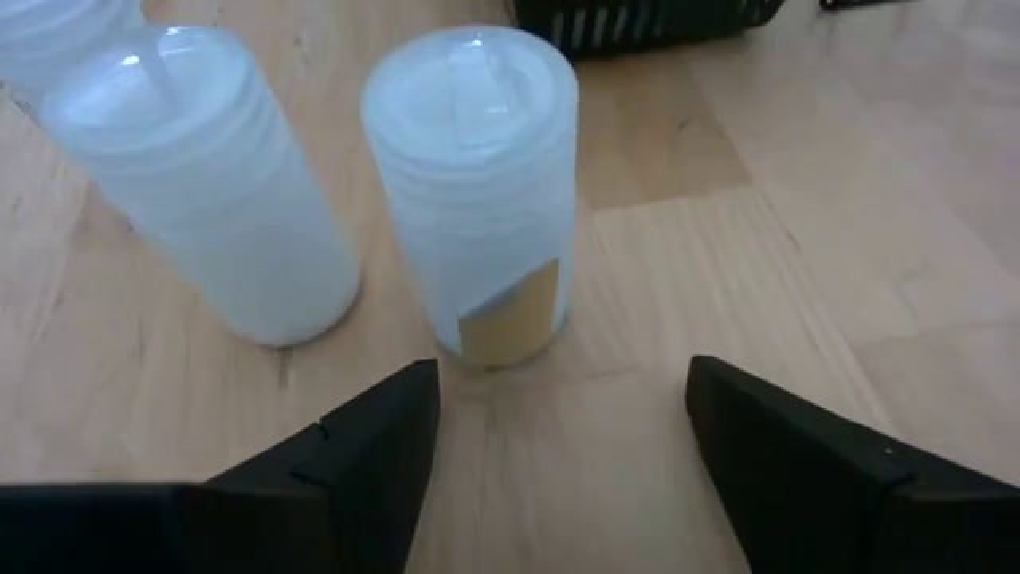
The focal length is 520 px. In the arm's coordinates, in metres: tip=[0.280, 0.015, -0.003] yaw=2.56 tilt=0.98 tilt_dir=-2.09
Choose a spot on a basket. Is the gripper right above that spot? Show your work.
Basket: at (590, 26)
Going straight down, the gripper lands at: (562, 396)
Gap right in the image ≈ 0.015 m
Gap up in the image ≈ 0.113 m
Image right, in the arm's axes = (cos(yaw), sin(yaw)) = (cos(2.56), sin(2.56)) = (-0.836, 0.549)
Image up, in the arm's axes = (-sin(yaw), cos(yaw)) = (-0.549, -0.836)
Move = gap right × image right + gap up × image up = 0.015 × (-0.836, 0.549) + 0.113 × (-0.549, -0.836) = (-0.075, -0.086) m
New position = tip + move = (0.280, 0.015) + (-0.075, -0.086) = (0.205, -0.071) m
Distance to move = √((-0.075)² + (-0.086)²) = 0.114 m
Lined up (within 0.02 m)? 0.114 ≥ 0.02, so no
